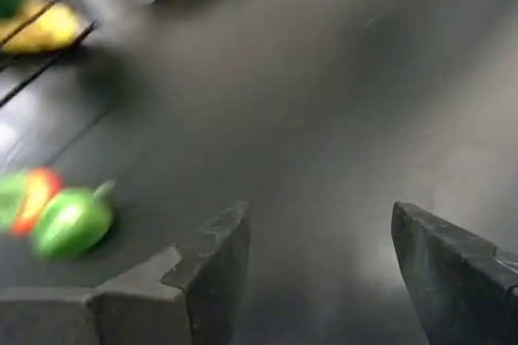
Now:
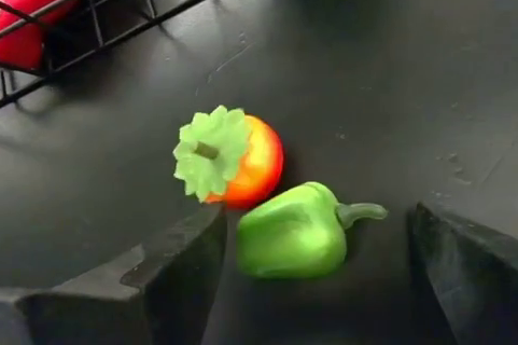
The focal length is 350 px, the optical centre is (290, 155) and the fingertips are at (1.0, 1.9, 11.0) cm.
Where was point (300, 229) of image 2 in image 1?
[58, 213]
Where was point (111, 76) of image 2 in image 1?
out of view
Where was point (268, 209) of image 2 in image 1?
[43, 218]
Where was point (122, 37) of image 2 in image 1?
out of view
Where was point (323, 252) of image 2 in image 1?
[75, 219]
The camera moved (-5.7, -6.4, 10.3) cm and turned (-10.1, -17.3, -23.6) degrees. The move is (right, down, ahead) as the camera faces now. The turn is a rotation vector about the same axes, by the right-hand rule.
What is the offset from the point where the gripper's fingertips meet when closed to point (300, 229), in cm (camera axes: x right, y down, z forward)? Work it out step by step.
Same point in image 1: (58, 213)
Lens distortion: small
Without the rotation = (58, 213) rotated by (10.1, 17.3, 23.6) degrees = (193, 83)
Parallax in y = 83 - 229 = -146 px
Pixels from centre = 83 - 155 = -72 px
Depth = (focal length * move down - pixels from centre * move ahead) / parallax = (350 * (-6.4) - (-72) * 10.3) / (-146) = (-2240 - (-741.6)) / (-146) = -1498.4 / (-146) = 10.3 cm
Right of the camera = (x - centre x) * depth / focal length = (300 - 290) * 10.3 / 350 = 0.3 cm
Down from the camera = (y - centre y) * depth / focal length = (229 - 155) * 10.3 / 350 = 2.2 cm
From the fingertips = (right, down, depth) - fingertips = (0.3, 2.2, 10.3) - (1.0, 1.9, 11.0) = (-0.7, 0.3, -0.7) cm
Would the fingertips close on that exact spot? yes
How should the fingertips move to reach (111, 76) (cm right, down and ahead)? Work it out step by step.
Same point in image 1: out of view, so can't triangulate
Depth ~ 15.9 cm
Right of the camera = (x - centre x) * depth / focal length = (111 - 290) * 15.9 / 350 = -8.1 cm
Down from the camera = (y - centre y) * depth / focal length = (76 - 155) * 15.9 / 350 = -3.6 cm
From the fingertips = (right, down, depth) - fingertips = (-8.1, -3.6, 15.9) - (1.0, 1.9, 11.0) = (-9.1, -5.5, 4.9) cm
Would the fingertips close on that exact spot? no
